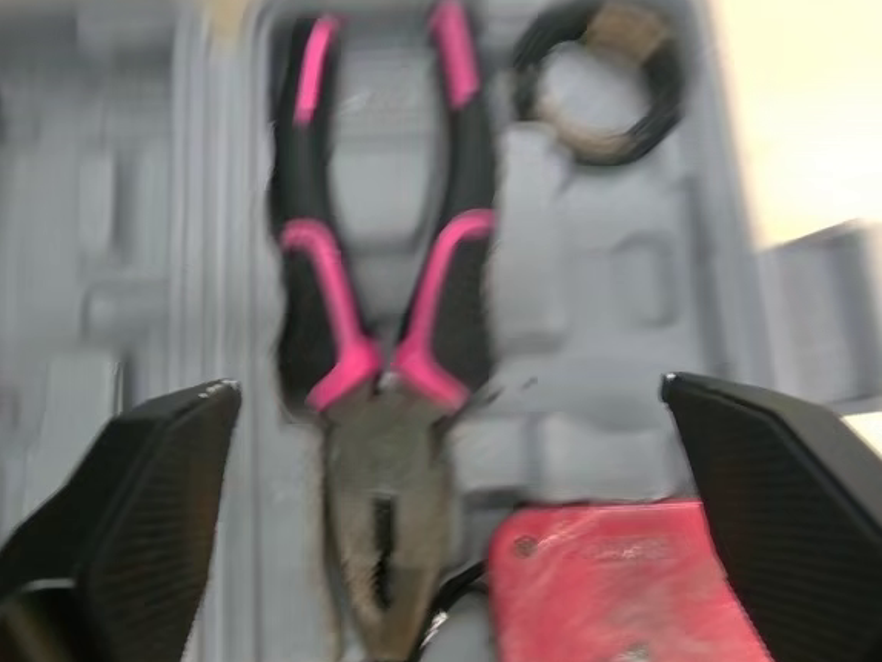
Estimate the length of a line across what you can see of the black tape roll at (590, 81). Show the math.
True span ≈ 4.5 cm
Endpoints: (515, 81), (684, 81)
Span in the image = 684 − 515 = 169 px
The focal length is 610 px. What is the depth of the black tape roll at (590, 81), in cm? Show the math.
Depth = focal length × true span ÷ span in the image = 610 × 4.5 ÷ 169 = 16.2 cm
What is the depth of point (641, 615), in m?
0.134
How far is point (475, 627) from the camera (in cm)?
14.3
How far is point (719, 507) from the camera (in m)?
0.083
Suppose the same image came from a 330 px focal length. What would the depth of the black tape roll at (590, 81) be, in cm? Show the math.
Depth = focal length × true span ÷ span in the image = 330 × 4.5 ÷ 169 = 8.8 cm
